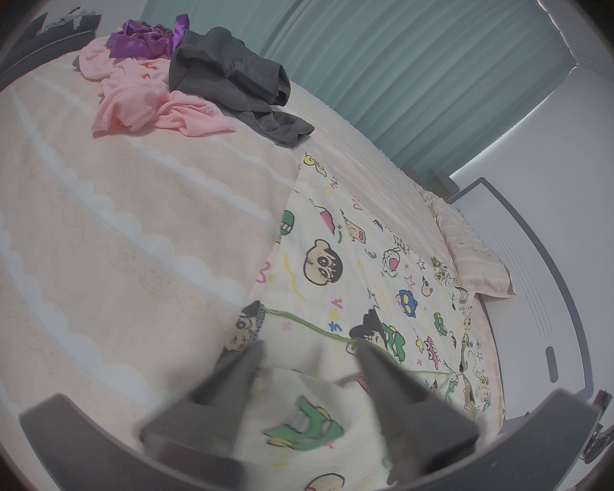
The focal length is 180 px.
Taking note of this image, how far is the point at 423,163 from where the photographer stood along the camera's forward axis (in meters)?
1.36

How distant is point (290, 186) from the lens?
0.22 m

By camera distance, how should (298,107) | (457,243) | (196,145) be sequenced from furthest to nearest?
(457,243) > (298,107) > (196,145)

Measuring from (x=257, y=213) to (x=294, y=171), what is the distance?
112mm

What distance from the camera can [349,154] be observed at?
0.47 m

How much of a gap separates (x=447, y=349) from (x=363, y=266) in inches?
9.48

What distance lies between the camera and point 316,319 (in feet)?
0.43

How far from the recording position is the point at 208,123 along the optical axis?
18.2 centimetres

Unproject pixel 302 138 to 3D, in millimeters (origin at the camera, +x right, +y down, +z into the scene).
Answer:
(-9, -208, 322)

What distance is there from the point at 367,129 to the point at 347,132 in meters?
0.76

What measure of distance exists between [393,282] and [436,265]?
267mm

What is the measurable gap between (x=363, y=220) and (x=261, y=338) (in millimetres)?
215

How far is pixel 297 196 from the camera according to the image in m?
0.20

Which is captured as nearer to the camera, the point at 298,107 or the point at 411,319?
the point at 411,319

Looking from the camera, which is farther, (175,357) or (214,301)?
(214,301)

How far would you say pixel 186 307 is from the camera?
0.09 metres

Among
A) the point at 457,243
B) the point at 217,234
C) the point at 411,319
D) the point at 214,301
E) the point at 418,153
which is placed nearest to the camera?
the point at 214,301

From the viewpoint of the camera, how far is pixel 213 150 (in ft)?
0.58

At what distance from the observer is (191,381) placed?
73 millimetres

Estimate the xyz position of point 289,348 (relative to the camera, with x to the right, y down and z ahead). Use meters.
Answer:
(-0.012, 0.069, 0.110)

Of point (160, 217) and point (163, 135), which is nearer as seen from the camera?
point (160, 217)

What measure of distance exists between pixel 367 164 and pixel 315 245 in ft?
1.56

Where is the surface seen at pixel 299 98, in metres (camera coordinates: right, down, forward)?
(-0.031, -0.585, 0.599)
